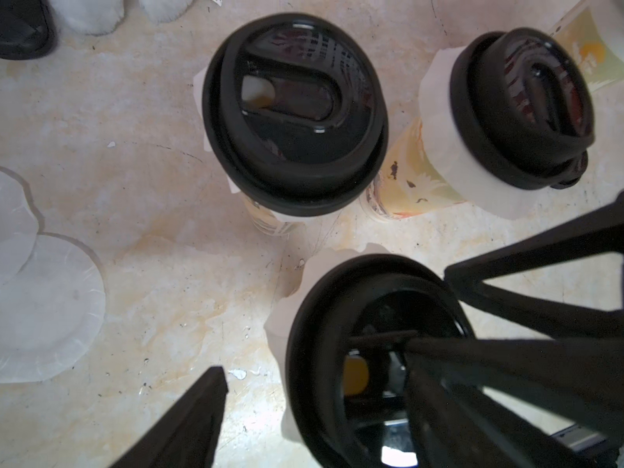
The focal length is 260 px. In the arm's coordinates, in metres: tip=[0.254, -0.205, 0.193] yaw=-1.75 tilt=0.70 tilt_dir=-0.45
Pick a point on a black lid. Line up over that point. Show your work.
Black lid: pixel (373, 307)
Spot straight below the gripper: (314, 380)
Error right in the image ≈ 0.023 m
Error up in the image ≈ 0.024 m
Image right, in the arm's axes = (cos(yaw), sin(yaw)) = (cos(-1.75), sin(-1.75)) = (-0.178, -0.984)
Image up, in the arm's axes = (-sin(yaw), cos(yaw)) = (0.984, -0.178)
Move = error right × image right + error up × image up = 0.023 × (-0.178, -0.984) + 0.024 × (0.984, -0.178) = (0.020, -0.027) m
New position = tip + move = (0.254, -0.205) + (0.020, -0.027) = (0.274, -0.232) m
Distance to move = √(0.020² + (-0.027)²) = 0.034 m
Lined up before the move (within 0.02 m)? 0.034 ≥ 0.02, so no
